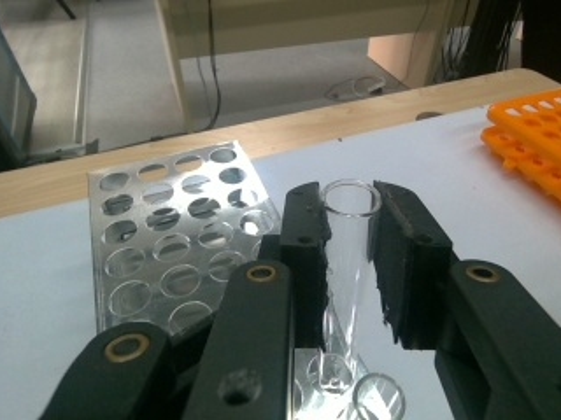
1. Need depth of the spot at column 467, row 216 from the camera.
Around 0.32 meters
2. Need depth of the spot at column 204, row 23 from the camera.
Around 1.36 meters
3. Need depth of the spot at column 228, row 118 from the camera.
Around 1.75 meters
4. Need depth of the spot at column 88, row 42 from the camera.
Around 2.51 meters
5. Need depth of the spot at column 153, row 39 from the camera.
Around 2.55 meters
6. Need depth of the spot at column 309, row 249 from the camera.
Around 0.08 meters
